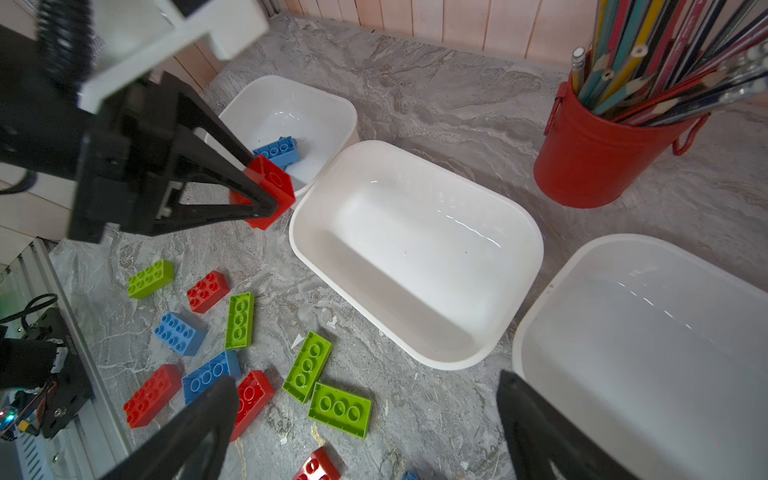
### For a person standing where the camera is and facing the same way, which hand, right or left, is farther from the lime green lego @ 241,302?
right

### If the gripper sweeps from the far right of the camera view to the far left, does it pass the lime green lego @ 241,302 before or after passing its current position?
after

